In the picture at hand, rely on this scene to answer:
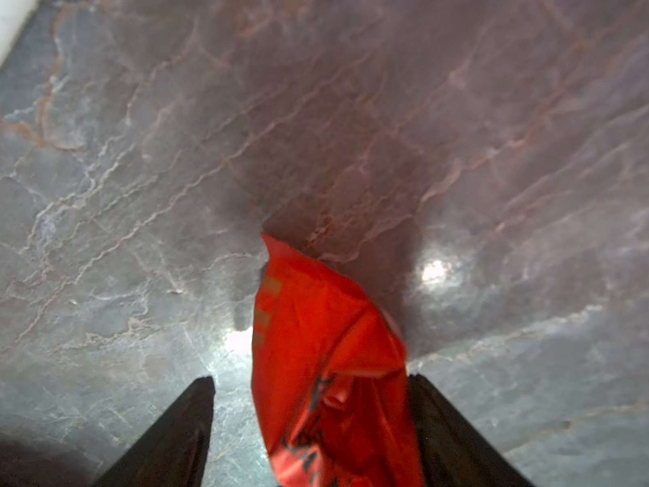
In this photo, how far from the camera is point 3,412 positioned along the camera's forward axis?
0.136 metres

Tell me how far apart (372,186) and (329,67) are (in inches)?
1.27

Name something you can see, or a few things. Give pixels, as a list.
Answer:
- red foil tea bag (313, 337)

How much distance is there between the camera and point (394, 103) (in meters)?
0.075

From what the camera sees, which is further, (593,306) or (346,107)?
(593,306)

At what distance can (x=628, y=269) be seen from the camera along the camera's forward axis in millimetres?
90

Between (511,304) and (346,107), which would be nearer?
(346,107)

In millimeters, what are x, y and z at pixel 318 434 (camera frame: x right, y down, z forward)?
(-2, 49, 76)

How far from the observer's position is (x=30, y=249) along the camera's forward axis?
3.82 inches

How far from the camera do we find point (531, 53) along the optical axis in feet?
0.229

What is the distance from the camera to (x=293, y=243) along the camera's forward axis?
0.091 meters

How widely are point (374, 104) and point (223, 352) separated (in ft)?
0.334

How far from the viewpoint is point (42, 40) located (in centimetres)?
7.1

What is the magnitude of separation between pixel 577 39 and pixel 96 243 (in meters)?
0.153

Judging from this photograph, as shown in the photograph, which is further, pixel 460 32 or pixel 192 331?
pixel 192 331

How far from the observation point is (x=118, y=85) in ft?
0.245

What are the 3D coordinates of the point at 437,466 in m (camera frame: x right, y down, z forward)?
(0.032, 0.059, 0.081)
